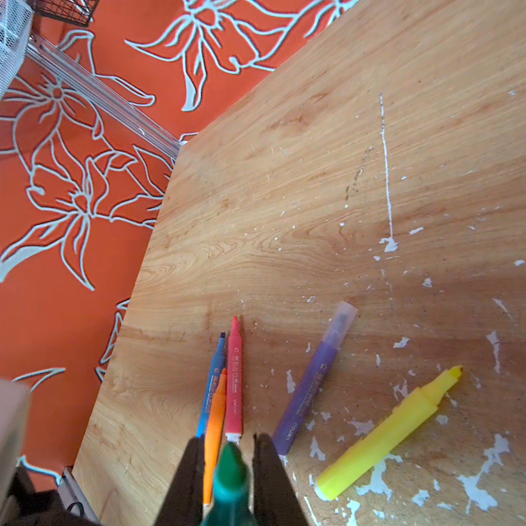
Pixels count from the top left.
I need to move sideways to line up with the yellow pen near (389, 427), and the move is 10.3 cm right.
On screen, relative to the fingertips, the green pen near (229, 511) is lower.
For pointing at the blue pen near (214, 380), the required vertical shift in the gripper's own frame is down.
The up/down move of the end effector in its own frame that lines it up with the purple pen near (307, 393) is 11.2 cm down.
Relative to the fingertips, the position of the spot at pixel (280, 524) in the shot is lower.
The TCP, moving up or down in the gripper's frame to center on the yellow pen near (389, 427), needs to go 8.5 cm down.
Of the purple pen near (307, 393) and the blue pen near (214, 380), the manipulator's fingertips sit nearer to the purple pen.
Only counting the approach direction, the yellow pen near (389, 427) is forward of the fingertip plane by 7.4 cm.
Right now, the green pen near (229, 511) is 3.0 cm from the gripper tips.
